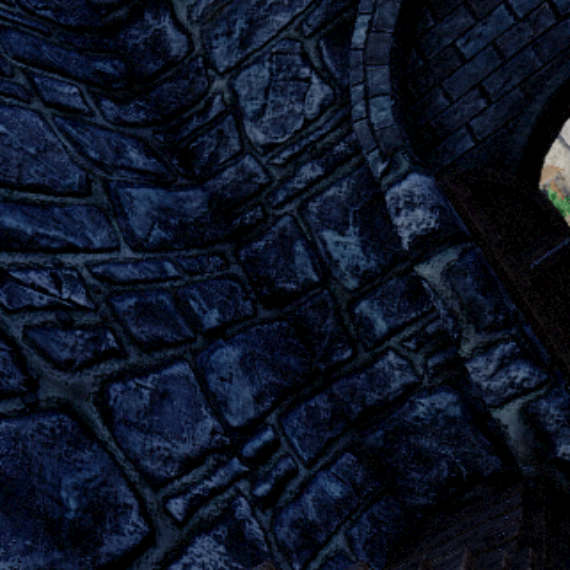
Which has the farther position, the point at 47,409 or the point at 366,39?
the point at 366,39

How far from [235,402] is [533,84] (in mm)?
3106

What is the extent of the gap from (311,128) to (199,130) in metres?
0.95

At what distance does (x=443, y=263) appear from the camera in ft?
12.4

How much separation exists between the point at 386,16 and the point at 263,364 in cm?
259

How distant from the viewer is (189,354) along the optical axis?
3545mm

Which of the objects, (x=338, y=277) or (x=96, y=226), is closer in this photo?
(x=96, y=226)

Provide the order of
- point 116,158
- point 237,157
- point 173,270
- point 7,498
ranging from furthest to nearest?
point 237,157 → point 116,158 → point 173,270 → point 7,498

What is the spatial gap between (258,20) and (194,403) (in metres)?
2.95

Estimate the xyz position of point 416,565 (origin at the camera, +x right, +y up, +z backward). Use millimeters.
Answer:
(433, -915, -1778)

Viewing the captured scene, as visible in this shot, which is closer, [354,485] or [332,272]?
[354,485]

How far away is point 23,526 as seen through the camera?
7.40ft

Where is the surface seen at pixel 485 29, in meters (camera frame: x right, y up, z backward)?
(1.52, 1.92, -4.12)

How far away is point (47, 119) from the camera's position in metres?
3.84

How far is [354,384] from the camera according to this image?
14.3 ft

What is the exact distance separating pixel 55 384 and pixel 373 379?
237 centimetres

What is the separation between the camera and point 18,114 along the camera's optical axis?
366 cm

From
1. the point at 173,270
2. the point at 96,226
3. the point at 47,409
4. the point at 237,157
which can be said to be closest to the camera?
the point at 47,409

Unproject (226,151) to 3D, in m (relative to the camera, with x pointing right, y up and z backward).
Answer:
(-0.42, 1.06, -4.72)

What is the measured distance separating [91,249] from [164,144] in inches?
61.0

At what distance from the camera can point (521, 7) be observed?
13.1 ft

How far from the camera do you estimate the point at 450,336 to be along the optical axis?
4.06 m

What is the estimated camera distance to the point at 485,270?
3.84 m
